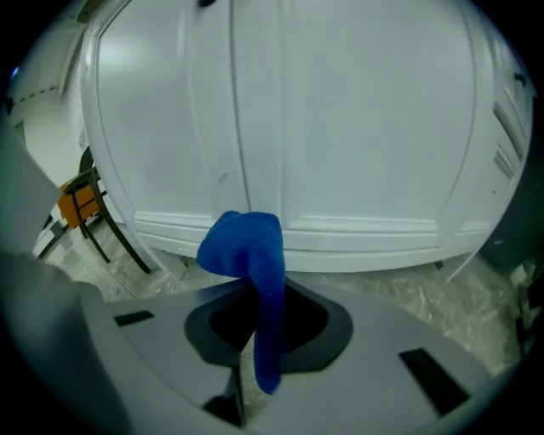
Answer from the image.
- viewer distance to the cloth at column 252, row 259: 88 mm
- distance between the cloth at column 252, row 259 and the door panels at column 340, row 128: 114 mm
- farther of the surface at column 160, row 181 and the door panels at column 340, row 128: the surface at column 160, row 181
